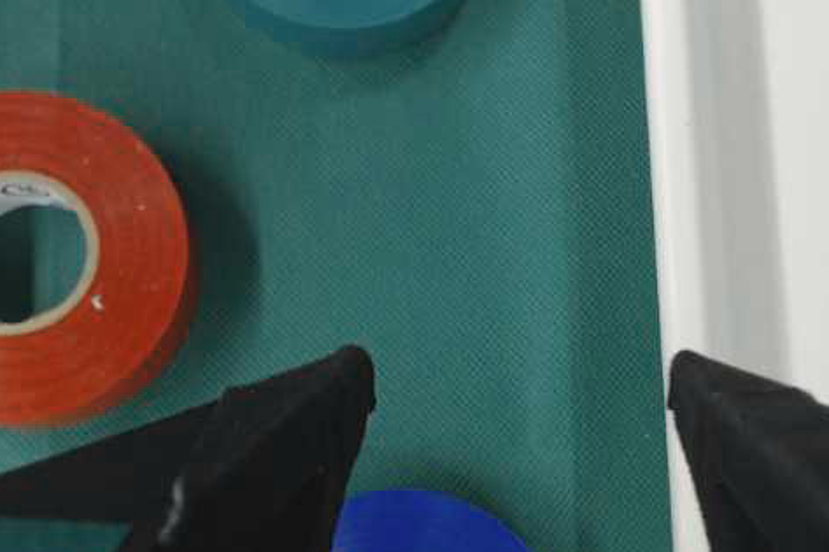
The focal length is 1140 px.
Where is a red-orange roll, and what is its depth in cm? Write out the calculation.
Pixel: (72, 361)
Edge pixels: (94, 109), (94, 414)
Size in pixels = 414 − 109 = 305 px
Physical size ≈ 6.8 cm
Distance from the camera = focal length × physical size ÷ size in pixels = 1140 × 6.8 ÷ 305 = 25.4 cm
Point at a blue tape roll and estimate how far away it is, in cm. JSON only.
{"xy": [340, 2], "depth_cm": 27.1}
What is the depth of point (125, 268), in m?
0.25
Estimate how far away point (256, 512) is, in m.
0.11
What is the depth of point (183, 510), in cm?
9.2
